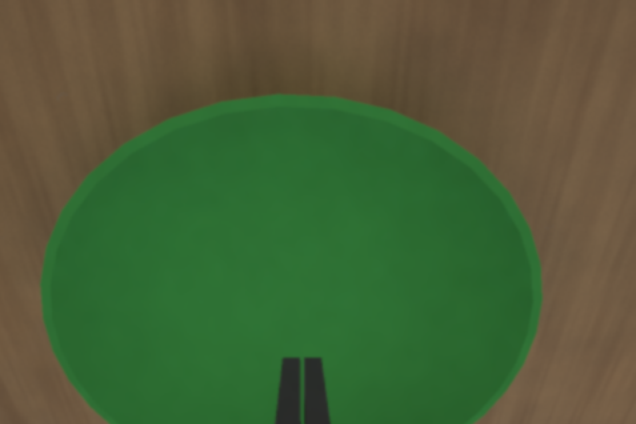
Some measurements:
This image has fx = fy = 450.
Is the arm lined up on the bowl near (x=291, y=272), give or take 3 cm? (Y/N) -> Y.
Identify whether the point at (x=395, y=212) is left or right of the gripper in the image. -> Right.
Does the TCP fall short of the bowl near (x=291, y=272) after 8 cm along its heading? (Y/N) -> N.
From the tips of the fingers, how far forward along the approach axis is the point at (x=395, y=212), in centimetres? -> 3.9 cm.
